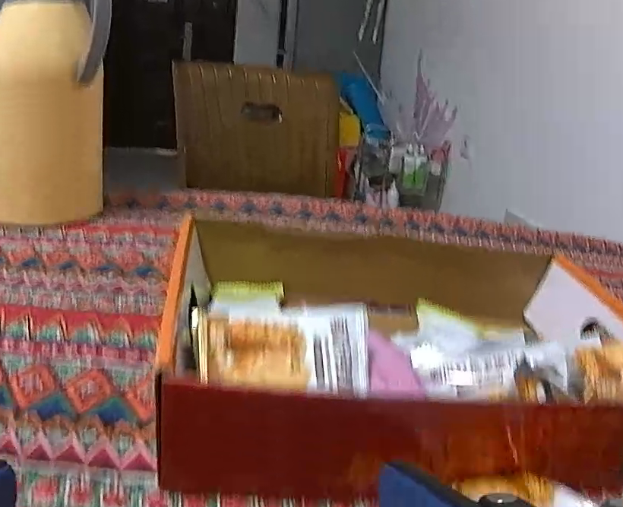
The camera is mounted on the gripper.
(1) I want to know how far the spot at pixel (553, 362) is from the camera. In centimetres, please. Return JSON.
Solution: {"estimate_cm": 32.2}
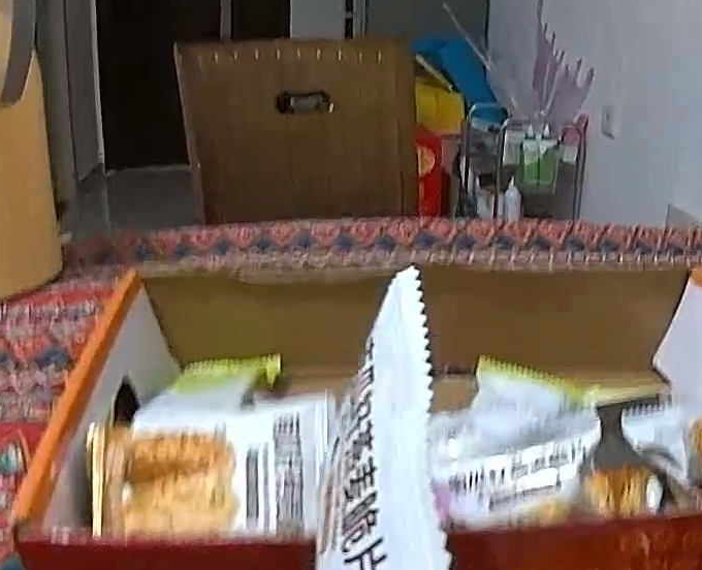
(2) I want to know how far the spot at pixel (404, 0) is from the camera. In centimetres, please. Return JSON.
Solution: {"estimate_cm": 292.8}
